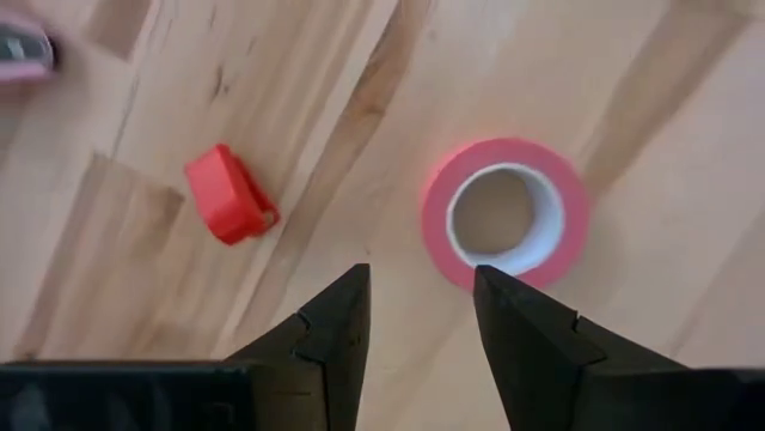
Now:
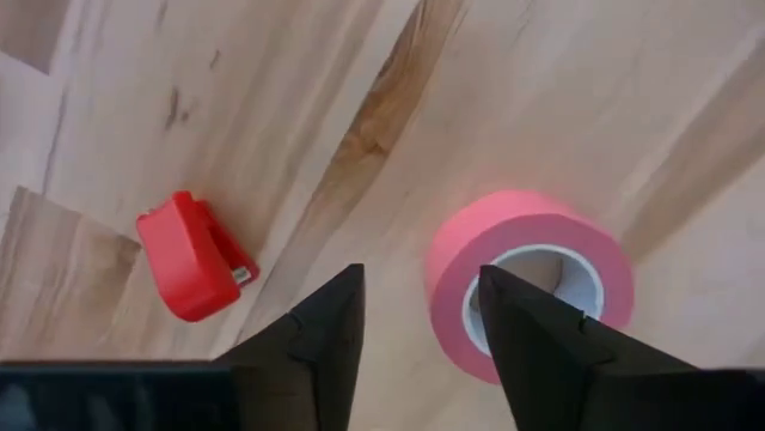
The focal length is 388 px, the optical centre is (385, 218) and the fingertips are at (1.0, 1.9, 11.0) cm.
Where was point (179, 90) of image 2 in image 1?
[223, 69]
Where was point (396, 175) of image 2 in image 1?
[391, 128]
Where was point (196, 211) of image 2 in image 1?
[233, 161]
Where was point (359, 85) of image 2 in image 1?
[358, 62]
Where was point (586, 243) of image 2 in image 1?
[543, 162]
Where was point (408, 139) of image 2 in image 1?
[398, 101]
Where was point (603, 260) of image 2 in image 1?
[557, 175]
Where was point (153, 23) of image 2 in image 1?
[207, 21]
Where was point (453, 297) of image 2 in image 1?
[438, 214]
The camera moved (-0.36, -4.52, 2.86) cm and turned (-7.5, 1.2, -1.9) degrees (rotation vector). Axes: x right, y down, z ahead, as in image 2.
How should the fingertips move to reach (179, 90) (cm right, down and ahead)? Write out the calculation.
Same point in image 1: (223, 69)
Lens distortion: small
Without the rotation = (223, 69) rotated by (7.5, -1.2, 1.9) degrees = (209, 0)
Parallax in y = 0 - 90 = -90 px
Pixels from centre = 0 - 218 = -218 px
Depth = (focal length * move down - pixels from centre * move ahead) / parallax = (388 * (-4.52) - (-218) * 2.86) / (-90) = (-1753.76 - (-623.48)) / (-90) = -1130.28 / (-90) = 12.6 cm
Right of the camera = (x - centre x) * depth / focal length = (179 - 385) * 12.6 / 388 = -6.7 cm
Down from the camera = (y - centre y) * depth / focal length = (90 - 218) * 12.6 / 388 = -4.2 cm
From the fingertips = (right, down, depth) - fingertips = (-6.7, -4.2, 12.6) - (1.0, 1.9, 11.0) = (-7.7, -6.1, 1.6) cm
Between the fingers? no
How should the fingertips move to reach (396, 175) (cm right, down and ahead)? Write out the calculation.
Same point in image 1: (391, 128)
Lens distortion: small
Without the rotation = (391, 128) rotated by (7.5, -1.2, 1.9) degrees = (387, 73)
Parallax in y = 73 - 175 = -102 px
Pixels from centre = 73 - 218 = -145 px
Depth = (focal length * move down - pixels from centre * move ahead) / parallax = (388 * (-4.52) - (-145) * 2.86) / (-102) = (-1753.76 - (-414.7)) / (-102) = -1339.06 / (-102) = 13.1 cm
Right of the camera = (x - centre x) * depth / focal length = (396 - 385) * 13.1 / 388 = 0.4 cm
Down from the camera = (y - centre y) * depth / focal length = (175 - 218) * 13.1 / 388 = -1.5 cm
From the fingertips = (right, down, depth) - fingertips = (0.4, -1.5, 13.1) - (1.0, 1.9, 11.0) = (-0.6, -3.4, 2.1) cm
Between the fingers? no
